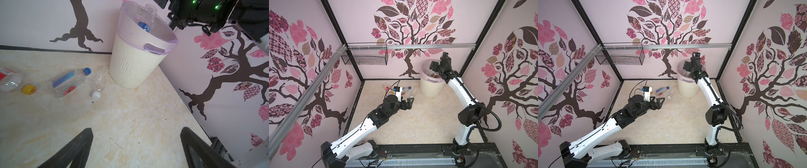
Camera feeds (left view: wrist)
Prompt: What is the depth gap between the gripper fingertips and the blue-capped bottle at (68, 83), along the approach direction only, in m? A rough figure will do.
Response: 0.29

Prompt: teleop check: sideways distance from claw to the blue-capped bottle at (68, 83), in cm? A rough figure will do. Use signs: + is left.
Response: +29

